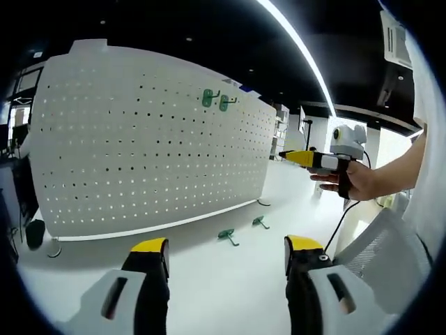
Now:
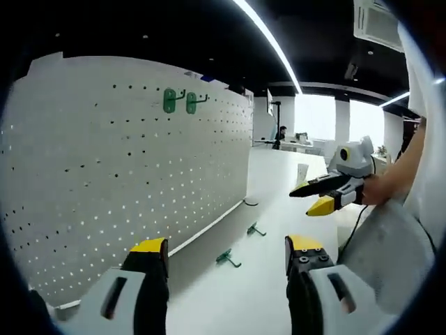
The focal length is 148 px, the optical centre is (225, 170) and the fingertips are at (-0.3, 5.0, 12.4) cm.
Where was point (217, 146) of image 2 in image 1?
[240, 144]
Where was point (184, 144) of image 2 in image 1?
[213, 135]
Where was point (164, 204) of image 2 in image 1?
[178, 187]
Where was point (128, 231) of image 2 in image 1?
[142, 200]
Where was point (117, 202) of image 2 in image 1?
[139, 175]
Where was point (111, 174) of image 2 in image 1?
[140, 153]
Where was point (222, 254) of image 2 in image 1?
[225, 231]
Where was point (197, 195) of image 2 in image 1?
[212, 186]
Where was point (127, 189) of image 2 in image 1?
[150, 168]
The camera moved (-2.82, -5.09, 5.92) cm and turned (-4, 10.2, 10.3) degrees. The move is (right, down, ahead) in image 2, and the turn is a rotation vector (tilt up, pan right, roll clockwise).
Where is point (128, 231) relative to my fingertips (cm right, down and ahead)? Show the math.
Match in image 1: (142, 200)
Lens distortion: too large to triangulate
Depth by eye ≈ 19.4 cm
Right of the camera ≈ -16.2 cm
Down from the camera ≈ 10.2 cm
Offset = (right, down, depth) - fingertips = (-16.2, 10.2, 19.4) - (-0.3, 5.0, 12.4) = (-15.9, 5.2, 7.0) cm
Would the fingertips close on that exact spot? no
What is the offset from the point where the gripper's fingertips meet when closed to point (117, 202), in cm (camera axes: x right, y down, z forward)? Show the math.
Match in image 1: (139, 175)
Lens distortion: too large to triangulate
Depth by eye ≈ 17.6 cm
Right of the camera ≈ -16.3 cm
Down from the camera ≈ 4.9 cm
Offset = (right, down, depth) - fingertips = (-16.3, 4.9, 17.6) - (-0.3, 5.0, 12.4) = (-16.0, -0.1, 5.2) cm
Would the fingertips close on that exact spot? no
